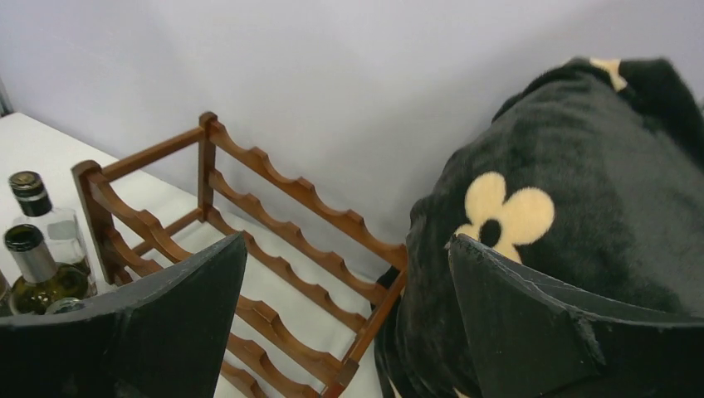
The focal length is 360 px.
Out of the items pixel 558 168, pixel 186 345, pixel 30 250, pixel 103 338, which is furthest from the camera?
pixel 30 250

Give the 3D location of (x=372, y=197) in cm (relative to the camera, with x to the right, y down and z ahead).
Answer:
(4.3, -0.5, 69.2)

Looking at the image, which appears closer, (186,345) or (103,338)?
(103,338)

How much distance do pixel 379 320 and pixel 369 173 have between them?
288 millimetres

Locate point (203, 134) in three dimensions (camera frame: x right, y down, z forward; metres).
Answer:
(-0.250, -0.112, 0.611)

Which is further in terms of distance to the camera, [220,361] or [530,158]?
[530,158]

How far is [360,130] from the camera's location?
612mm

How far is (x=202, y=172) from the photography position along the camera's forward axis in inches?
26.80

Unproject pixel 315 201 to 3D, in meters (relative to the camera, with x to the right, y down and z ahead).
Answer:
(-0.056, 0.001, 0.570)

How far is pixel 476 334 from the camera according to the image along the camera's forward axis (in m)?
0.119

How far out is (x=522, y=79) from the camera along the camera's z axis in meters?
0.487

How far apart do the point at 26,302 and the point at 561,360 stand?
1.734ft

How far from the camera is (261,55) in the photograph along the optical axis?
1.916 feet

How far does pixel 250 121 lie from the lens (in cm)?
66.8

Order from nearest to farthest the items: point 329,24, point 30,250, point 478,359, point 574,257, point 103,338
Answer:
point 103,338 < point 478,359 < point 574,257 < point 30,250 < point 329,24

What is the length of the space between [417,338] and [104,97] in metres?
0.768

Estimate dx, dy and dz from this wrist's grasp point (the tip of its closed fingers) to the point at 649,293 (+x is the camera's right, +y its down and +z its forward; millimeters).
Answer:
(191, 42, 75)

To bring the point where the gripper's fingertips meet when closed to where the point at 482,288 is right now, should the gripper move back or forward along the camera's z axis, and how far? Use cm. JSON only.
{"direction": "back", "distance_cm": 3.7}

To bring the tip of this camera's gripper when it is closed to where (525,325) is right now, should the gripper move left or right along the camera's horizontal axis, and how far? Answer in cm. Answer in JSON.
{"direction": "right", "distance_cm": 4.3}

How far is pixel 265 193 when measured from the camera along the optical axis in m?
0.766

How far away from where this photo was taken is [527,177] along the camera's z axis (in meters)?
0.301

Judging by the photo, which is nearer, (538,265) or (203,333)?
(203,333)

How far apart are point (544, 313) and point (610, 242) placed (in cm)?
21.9

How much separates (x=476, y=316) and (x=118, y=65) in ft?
2.617

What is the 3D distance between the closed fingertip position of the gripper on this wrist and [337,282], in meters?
0.639

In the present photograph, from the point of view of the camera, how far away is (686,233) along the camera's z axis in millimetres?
251

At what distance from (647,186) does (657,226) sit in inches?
1.59
